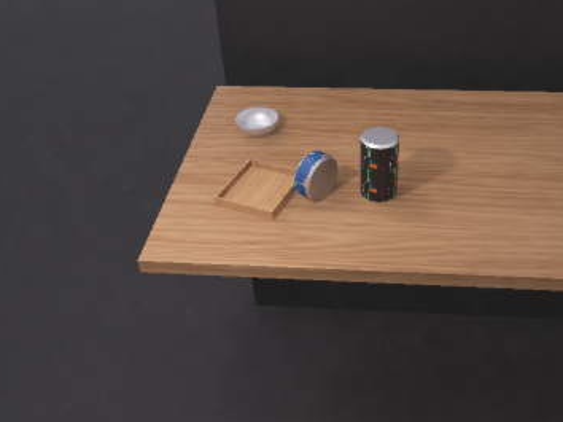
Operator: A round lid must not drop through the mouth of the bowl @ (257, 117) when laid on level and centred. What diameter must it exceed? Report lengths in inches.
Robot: 3.3
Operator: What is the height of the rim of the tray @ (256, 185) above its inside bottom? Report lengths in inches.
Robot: 0.6
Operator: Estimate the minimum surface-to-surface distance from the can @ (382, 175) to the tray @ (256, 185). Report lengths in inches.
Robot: 4.3
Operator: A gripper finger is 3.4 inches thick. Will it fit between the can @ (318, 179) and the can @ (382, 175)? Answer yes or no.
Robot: No
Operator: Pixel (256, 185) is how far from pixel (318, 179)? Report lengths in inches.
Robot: 5.3
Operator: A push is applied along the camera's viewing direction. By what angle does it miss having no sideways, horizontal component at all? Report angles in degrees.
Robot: 51
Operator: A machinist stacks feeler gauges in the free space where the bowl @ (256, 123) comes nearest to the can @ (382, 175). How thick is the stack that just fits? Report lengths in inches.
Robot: 9.5
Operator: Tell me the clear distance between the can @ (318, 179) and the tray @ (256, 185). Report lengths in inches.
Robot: 0.6
